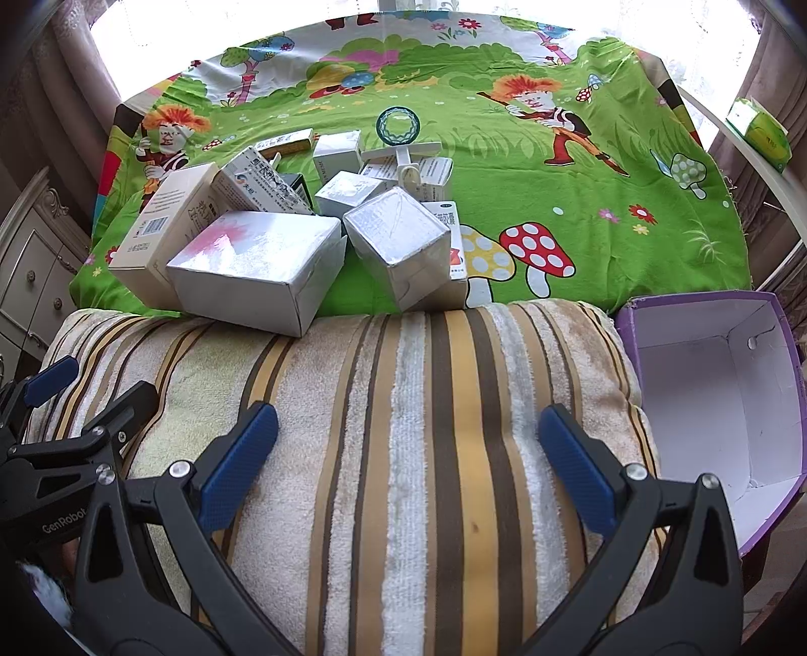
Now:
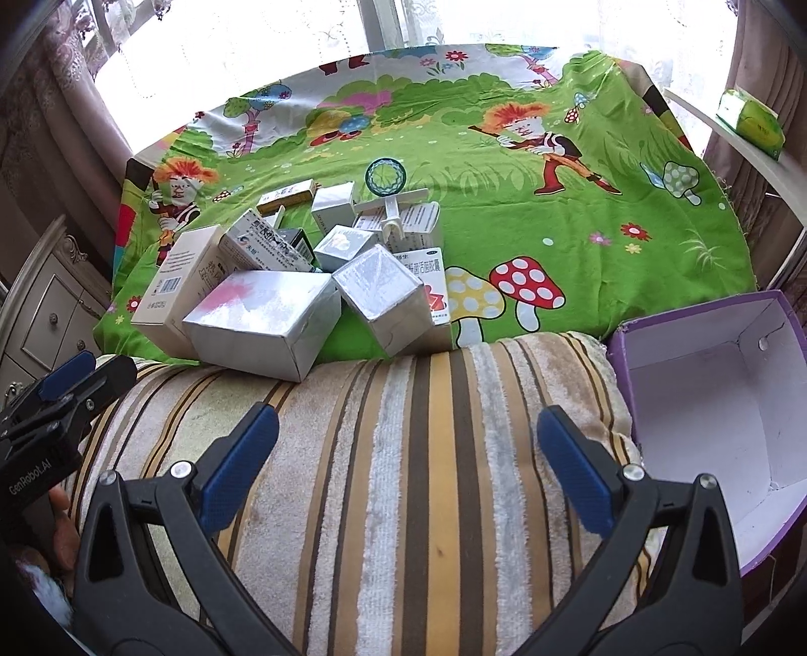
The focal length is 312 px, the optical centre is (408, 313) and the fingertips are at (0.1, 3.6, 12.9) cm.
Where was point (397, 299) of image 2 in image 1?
[421, 245]
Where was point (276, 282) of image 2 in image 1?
[275, 224]
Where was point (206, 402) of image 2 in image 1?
[192, 361]
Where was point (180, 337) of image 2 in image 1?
[163, 284]
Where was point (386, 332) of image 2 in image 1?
[403, 281]
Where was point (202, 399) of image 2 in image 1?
[188, 357]
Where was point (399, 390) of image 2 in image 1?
[417, 347]
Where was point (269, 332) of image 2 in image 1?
[269, 279]
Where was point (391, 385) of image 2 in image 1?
[406, 341]
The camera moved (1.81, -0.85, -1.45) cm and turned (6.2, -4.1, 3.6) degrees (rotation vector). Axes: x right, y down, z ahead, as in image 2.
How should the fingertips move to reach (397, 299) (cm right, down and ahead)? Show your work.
Same point in image 1: (421, 245)
Lens distortion: small
With the camera's turn undone = (421, 245) rotated by (-6.2, 4.1, -3.6) degrees = (440, 278)
Shift in x = 440 - 397 = 43 px
Pixels from centre = 440 - 408 = 32 px
Depth = (focal length · move right - pixels from centre · move ahead) / shift = (312 · 1.81 - 32 · (-1.45)) / 43 = (564.72 - (-46.4)) / 43 = 611.12 / 43 = 14.2 cm
Right of the camera = (x - centre x) · depth / focal length = (397 - 408) · 14.2 / 312 = -0.5 cm
Down from the camera = (y - centre y) · depth / focal length = (299 - 313) · 14.2 / 312 = -0.6 cm
From the fingertips = (right, down, depth) - fingertips = (-0.5, -0.6, 14.2) - (0.1, 3.6, 12.9) = (-0.6, -4.2, 1.3) cm
Between the fingers? no
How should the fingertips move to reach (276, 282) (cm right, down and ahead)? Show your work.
Same point in image 1: (275, 224)
Lens distortion: too large to triangulate
Depth ≈ 18.8 cm
Right of the camera ≈ -8.5 cm
Down from the camera ≈ -2.0 cm
From the fingertips = (right, down, depth) - fingertips = (-8.5, -2.0, 18.8) - (0.1, 3.6, 12.9) = (-8.6, -5.6, 5.9) cm
Between the fingers? no
